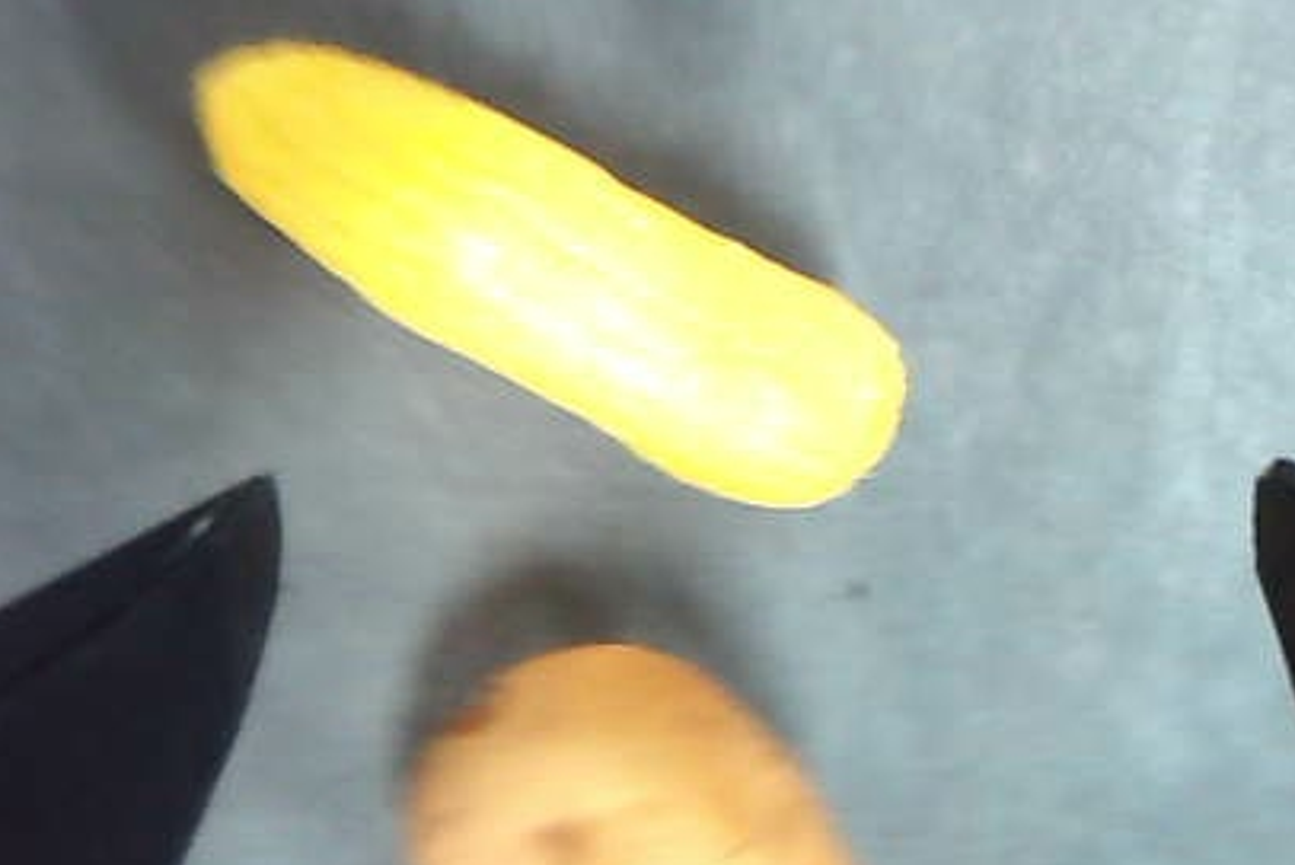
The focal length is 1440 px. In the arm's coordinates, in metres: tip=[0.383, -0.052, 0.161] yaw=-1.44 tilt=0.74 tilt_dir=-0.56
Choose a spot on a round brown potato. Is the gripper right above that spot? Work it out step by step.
Round brown potato: at (610, 828)
Going straight down, the gripper lands at: (355, 511)
Gap right in the picture ~ 0.029 m
Gap up in the picture ~ -0.048 m
Picture right, in the arm's axes = (cos(yaw), sin(yaw)) = (cos(-1.44), sin(-1.44)) = (0.130, -0.991)
Picture up, in the arm's axes = (-sin(yaw), cos(yaw)) = (0.991, 0.130)
Move = gap right * picture right + gap up * picture up = 0.029 * (0.130, -0.991) + (-0.048) * (0.991, 0.130) = (-0.044, -0.035) m
New position = tip + move = (0.383, -0.052) + (-0.044, -0.035) = (0.339, -0.087) m
Length of the move = sqrt((-0.044)**2 + (-0.035)**2) = 0.056 m
Lined up (within 0.02 m)? 0.056 >= 0.02, so no
